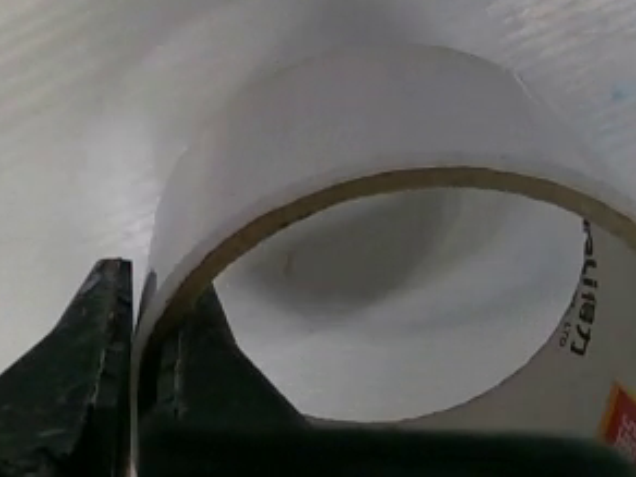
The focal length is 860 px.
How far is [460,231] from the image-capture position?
0.653 ft

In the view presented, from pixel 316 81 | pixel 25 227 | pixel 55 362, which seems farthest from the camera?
pixel 25 227

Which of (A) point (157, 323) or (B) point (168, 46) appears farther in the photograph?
(B) point (168, 46)

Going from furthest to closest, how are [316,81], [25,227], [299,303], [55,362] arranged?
[299,303]
[25,227]
[316,81]
[55,362]

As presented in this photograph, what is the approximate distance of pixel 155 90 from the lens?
0.171 m

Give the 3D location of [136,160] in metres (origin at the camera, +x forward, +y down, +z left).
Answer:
(0.178, -0.017, 0.039)

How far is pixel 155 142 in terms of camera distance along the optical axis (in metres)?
0.177

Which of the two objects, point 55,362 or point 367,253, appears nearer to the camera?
point 55,362

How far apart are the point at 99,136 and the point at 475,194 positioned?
0.083 metres

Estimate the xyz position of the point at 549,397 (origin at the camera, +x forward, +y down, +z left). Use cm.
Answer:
(17.4, 3.0, -4.4)

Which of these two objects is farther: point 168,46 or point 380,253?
point 380,253

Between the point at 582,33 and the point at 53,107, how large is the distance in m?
0.109

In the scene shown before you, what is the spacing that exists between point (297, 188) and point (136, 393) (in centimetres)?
3.4

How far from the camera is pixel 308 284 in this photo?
20.0 centimetres

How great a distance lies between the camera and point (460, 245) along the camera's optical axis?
201 mm

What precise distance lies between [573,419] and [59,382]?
0.105 m

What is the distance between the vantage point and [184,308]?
0.375 feet

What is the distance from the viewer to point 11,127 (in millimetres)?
170

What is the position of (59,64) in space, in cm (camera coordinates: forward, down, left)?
(16.5, -3.5, 5.2)

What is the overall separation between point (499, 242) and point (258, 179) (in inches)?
3.78

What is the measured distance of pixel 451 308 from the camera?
0.685 ft

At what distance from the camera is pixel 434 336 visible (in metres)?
0.212

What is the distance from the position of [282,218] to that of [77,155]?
81mm
